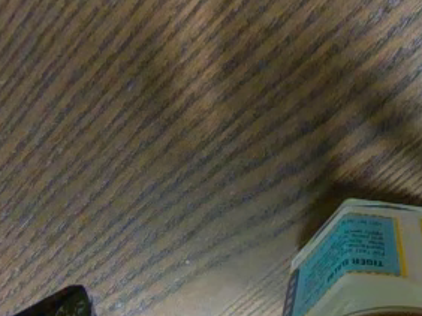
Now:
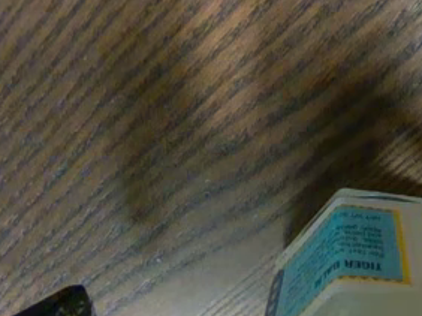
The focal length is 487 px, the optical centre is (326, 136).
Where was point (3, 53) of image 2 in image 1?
[60, 84]
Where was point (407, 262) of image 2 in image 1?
[404, 260]
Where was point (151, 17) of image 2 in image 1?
[187, 54]
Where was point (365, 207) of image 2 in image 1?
[369, 214]
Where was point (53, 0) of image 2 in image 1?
[104, 40]
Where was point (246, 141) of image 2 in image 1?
[266, 158]
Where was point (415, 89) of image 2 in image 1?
[410, 113]
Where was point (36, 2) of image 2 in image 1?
[90, 41]
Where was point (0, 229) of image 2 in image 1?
[50, 235]
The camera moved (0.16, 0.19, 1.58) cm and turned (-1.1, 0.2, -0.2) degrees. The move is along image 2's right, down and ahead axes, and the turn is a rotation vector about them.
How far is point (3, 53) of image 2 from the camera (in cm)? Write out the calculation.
In image 1: (60, 84)
Lens distortion: small
With the camera's turn undone = (60, 84) rotated by (1.1, -0.2, 0.2) degrees = (57, 73)
Parallax in x = 57 - 3 = 54 px
Pixels from centre = 57 - 326 = -269 px
Depth = (focal length * move right - pixels from centre * move ahead) / parallax = (487 * 0.16 - (-269) * 1.58) / 54 = (77.92 - (-425.02)) / 54 = 502.94 / 54 = 9.3 cm
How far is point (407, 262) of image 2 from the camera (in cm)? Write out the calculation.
In image 1: (404, 260)
Lens distortion: small
With the camera's turn undone = (404, 260) rotated by (1.1, -0.2, 0.2) degrees = (401, 250)
Parallax in y = 250 - 262 = -12 px
Pixels from centre = 250 - 136 = 114 px
Depth = (focal length * move down - pixels from centre * move ahead) / parallax = (487 * 0.19 - 114 * 1.58) / (-12) = (92.53 - 180.12) / (-12) = -87.59 / (-12) = 7.3 cm
